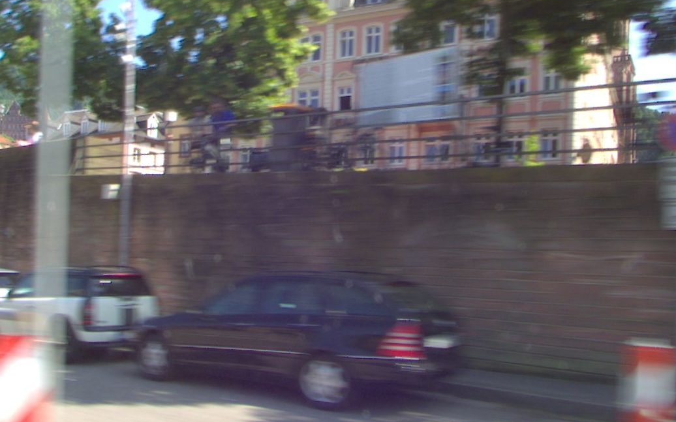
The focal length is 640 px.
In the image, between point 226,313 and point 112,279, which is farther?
point 112,279

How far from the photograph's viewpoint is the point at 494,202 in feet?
29.7

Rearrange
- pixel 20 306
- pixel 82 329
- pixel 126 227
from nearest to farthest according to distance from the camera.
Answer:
pixel 82 329 → pixel 20 306 → pixel 126 227

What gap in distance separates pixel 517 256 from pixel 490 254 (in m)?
0.37

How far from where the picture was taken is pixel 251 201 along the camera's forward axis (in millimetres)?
11522

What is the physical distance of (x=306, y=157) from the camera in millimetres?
11999

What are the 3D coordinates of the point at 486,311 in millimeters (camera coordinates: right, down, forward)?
(2026, 1336, 8960)

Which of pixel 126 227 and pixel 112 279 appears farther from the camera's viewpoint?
pixel 126 227

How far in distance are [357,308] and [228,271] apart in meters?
5.18

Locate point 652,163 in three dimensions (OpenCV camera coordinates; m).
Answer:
(3.85, -0.54, 8.35)

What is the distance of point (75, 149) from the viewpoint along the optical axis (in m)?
15.7

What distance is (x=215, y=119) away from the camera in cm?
1397

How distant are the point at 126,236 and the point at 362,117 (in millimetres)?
5425

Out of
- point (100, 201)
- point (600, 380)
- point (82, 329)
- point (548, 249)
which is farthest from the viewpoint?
point (100, 201)

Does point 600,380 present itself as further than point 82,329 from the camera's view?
No

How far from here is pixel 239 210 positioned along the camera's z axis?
38.3 ft

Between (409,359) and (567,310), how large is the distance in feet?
9.86

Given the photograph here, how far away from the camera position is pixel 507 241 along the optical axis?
8.89 m

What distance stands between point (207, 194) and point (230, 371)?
212 inches

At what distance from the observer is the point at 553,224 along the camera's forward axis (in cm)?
860

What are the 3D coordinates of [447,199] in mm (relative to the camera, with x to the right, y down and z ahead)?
(1561, -146, 9415)

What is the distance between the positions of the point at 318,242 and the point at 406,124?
230 cm

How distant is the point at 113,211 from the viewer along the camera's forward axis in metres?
13.8
